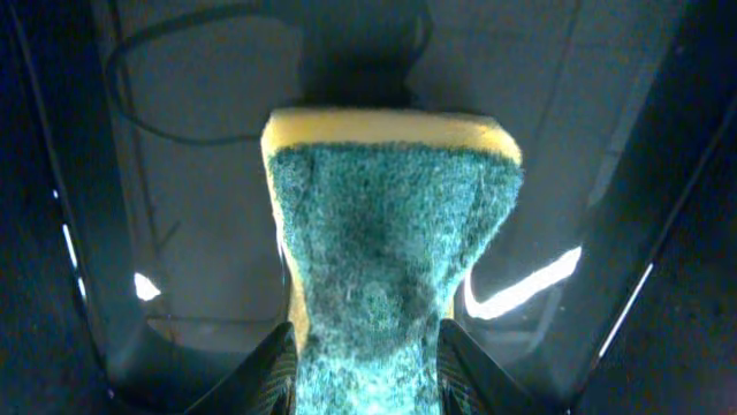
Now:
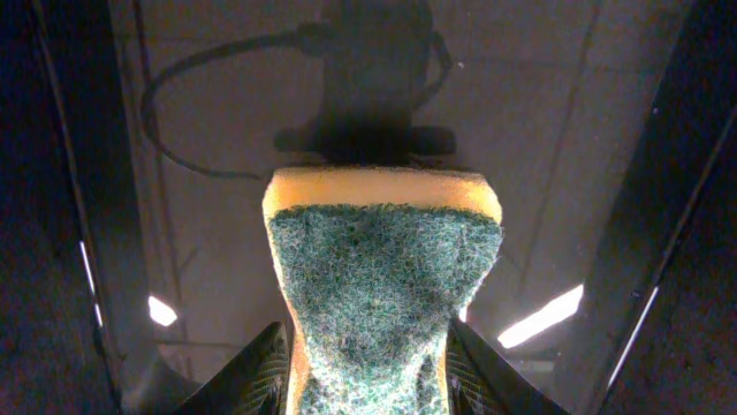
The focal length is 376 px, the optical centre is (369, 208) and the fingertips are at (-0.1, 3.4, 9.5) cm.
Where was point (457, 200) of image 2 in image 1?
[474, 139]
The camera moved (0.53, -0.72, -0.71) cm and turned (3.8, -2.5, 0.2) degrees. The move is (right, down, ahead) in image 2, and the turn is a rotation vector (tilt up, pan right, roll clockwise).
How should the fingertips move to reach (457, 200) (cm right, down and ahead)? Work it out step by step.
Same point in image 1: (474, 139)
Lens distortion: small
Corrected for the turn = (474, 139) rotated by (-3.8, 2.5, -0.2) degrees = (491, 163)
Disparity in y = 163 - 200 = -37 px
Pixels from centre = 163 - 208 = -45 px
Depth = (focal length * move down - pixels from centre * move ahead) / disparity = (376 * (-0.72) - (-45) * (-0.71)) / (-37) = (-270.72 - 31.95) / (-37) = -302.67 / (-37) = 8.2 cm
Right of the camera = (x - centre x) * depth / focal length = (457 - 369) * 8.2 / 376 = 1.9 cm
Down from the camera = (y - centre y) * depth / focal length = (200 - 208) * 8.2 / 376 = -0.2 cm
Offset = (right, down, depth) - fingertips = (1.9, -0.2, 8.2) - (-0.1, 3.4, 9.5) = (2.0, -3.6, -1.3) cm
Is that point where the fingertips would close? no
